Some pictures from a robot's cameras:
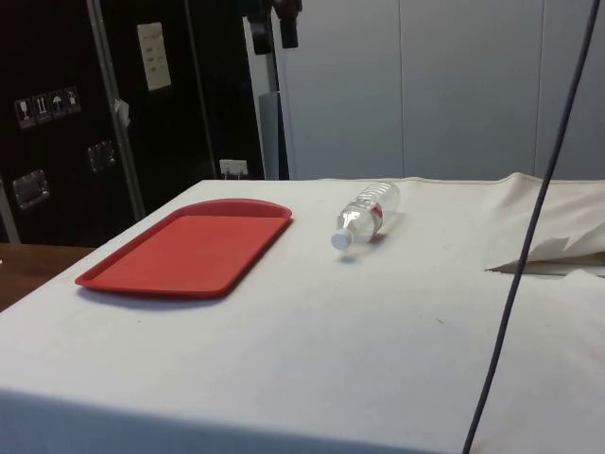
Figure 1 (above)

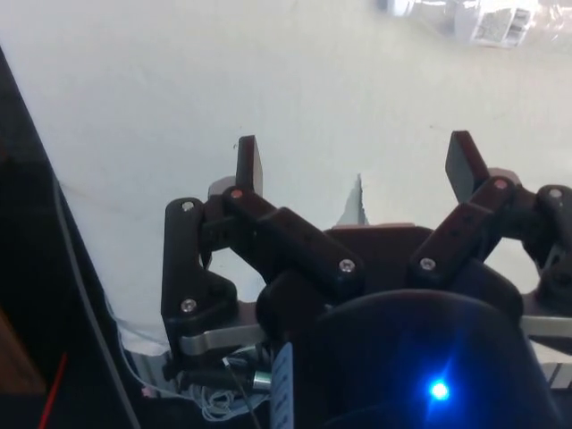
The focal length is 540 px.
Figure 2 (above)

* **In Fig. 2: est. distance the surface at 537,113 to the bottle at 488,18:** 17.9 centimeters
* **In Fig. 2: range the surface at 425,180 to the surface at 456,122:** 8.5 centimeters
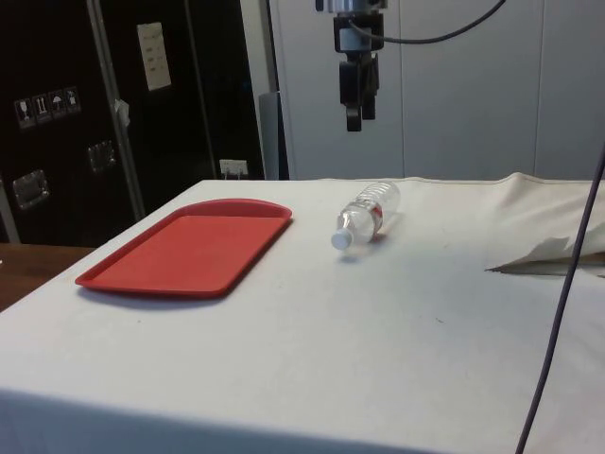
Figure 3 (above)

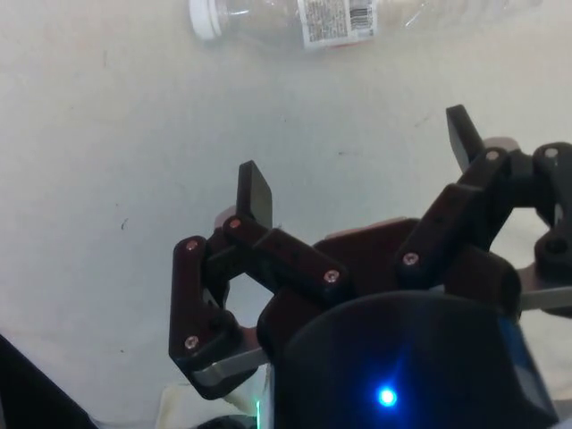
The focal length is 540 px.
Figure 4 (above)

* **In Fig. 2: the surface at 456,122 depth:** 61.9 centimeters
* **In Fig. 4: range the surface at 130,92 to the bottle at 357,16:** 20.1 centimeters
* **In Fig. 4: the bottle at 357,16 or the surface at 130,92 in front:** the bottle at 357,16
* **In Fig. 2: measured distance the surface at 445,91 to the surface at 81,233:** 49.6 centimeters
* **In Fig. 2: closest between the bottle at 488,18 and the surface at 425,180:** the bottle at 488,18
